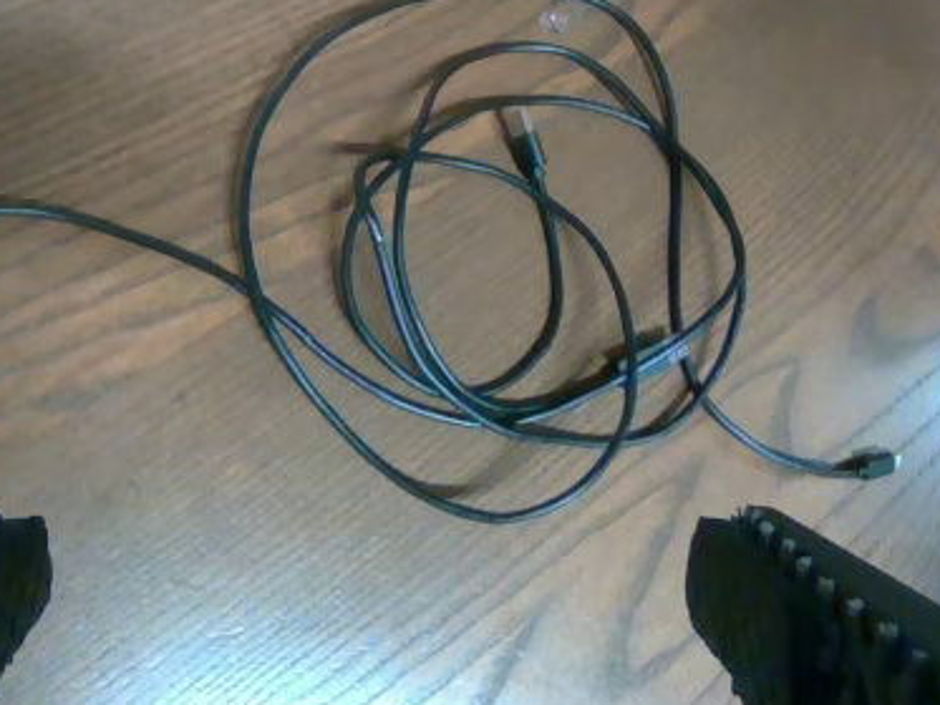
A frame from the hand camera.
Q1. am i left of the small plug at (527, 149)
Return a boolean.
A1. true

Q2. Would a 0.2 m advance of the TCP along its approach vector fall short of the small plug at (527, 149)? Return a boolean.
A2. true

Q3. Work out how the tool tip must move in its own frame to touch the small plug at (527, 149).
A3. right: 0.075 m, down: 0.053 m and forward: 0.314 m

